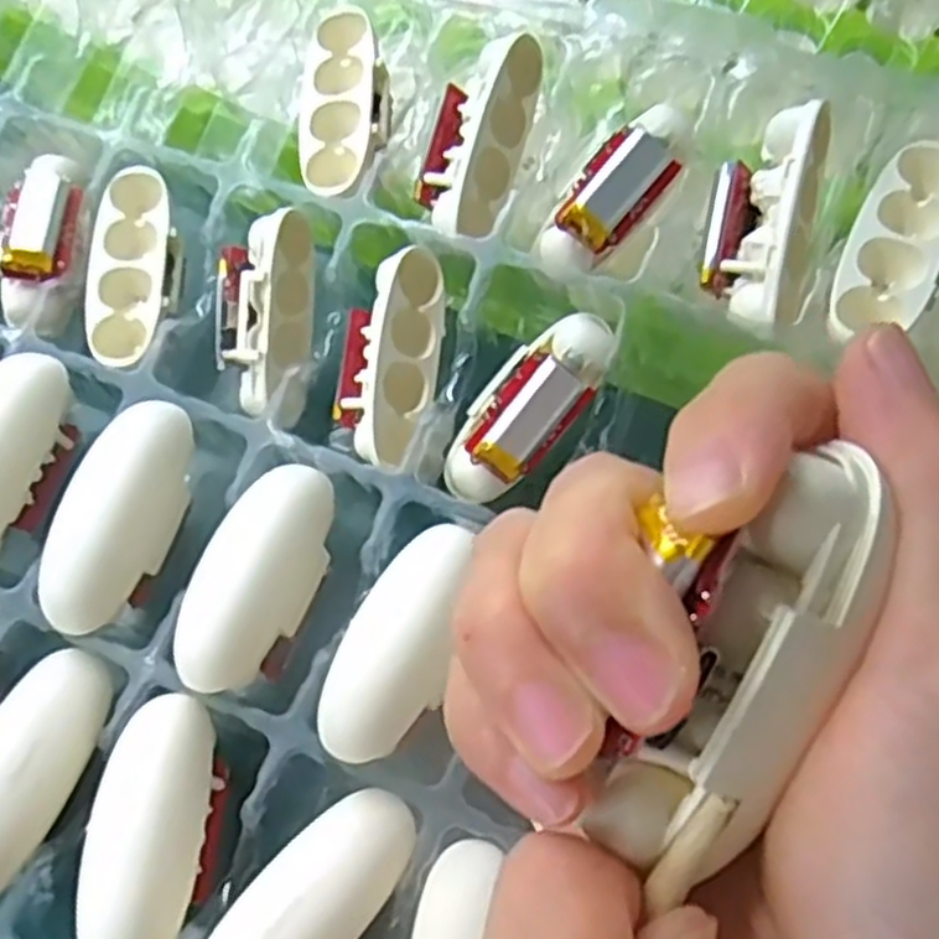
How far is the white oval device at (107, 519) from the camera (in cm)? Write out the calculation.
Endpoints: (170, 402), (64, 635)
Real span ~ 7.1 cm
Apparent span = sqrt((170 - 64)**2 + (635 - 402)**2) = 256 px
Focal length ~ 900 px
Distance = focal length * real span / apparent span = 900 * 7.1 / 256 = 25.0 cm
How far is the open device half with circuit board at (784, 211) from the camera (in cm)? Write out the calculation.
Endpoints: (809, 100), (771, 325)
Real span ~ 6.3 cm
Apparent span = sqrt((809 - 771)**2 + (325 - 100)**2) = 228 px
Distance = focal length * real span / apparent span = 900 * 6.3 / 228 = 24.9 cm
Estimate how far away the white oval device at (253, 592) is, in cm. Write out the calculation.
Endpoints: (312, 468), (199, 693)
Real span ~ 6.9 cm
Apparent span = sqrt((312 - 199)**2 + (693 - 468)**2) = 252 px
Distance = focal length * real span / apparent span = 900 * 6.9 / 252 = 24.6 cm
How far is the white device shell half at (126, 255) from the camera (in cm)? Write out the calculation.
Endpoints: (136, 166), (119, 369)
Real span ~ 6.4 cm
Apparent span = sqrt((136 - 119)**2 + (369 - 166)**2) = 204 px
Distance = focal length * real span / apparent span = 900 * 6.4 / 204 = 28.2 cm
